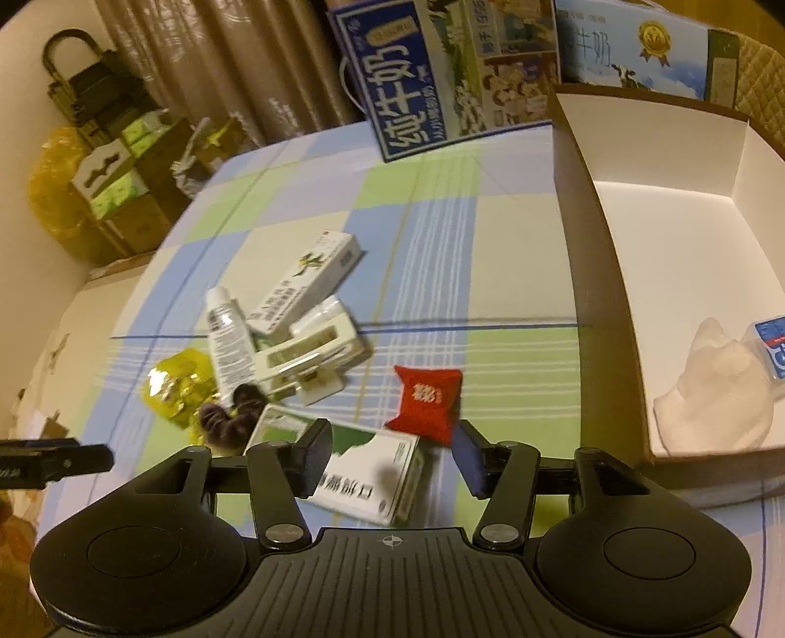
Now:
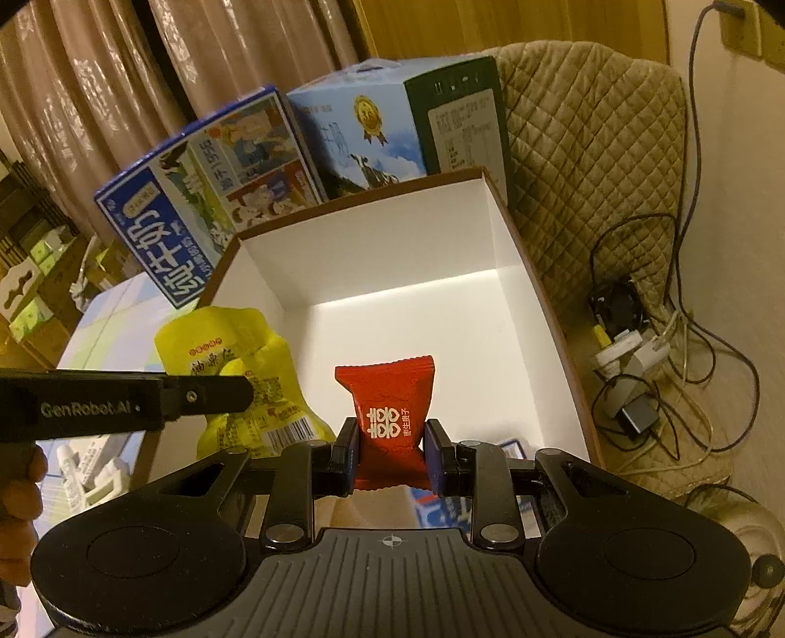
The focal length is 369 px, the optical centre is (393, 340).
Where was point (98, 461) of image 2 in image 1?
[298, 303]
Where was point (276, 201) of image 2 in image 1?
[526, 82]
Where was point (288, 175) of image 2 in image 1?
[543, 62]
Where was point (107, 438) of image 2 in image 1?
[316, 274]
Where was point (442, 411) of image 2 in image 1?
[735, 289]
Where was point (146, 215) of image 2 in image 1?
[393, 49]
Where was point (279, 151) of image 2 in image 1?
[541, 38]
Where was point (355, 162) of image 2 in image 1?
[615, 72]
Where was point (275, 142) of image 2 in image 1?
[540, 29]
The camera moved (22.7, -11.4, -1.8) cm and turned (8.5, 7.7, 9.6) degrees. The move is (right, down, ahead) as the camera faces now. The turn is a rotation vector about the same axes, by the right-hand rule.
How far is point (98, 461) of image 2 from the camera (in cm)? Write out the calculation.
Match in image 1: (298, 303)
Lens distortion: too large to triangulate
Depth by eye ≈ 31.5 cm
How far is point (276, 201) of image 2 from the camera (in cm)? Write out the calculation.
Match in image 1: (526, 82)
Lens distortion: too large to triangulate
Depth by eye ≈ 46.1 cm
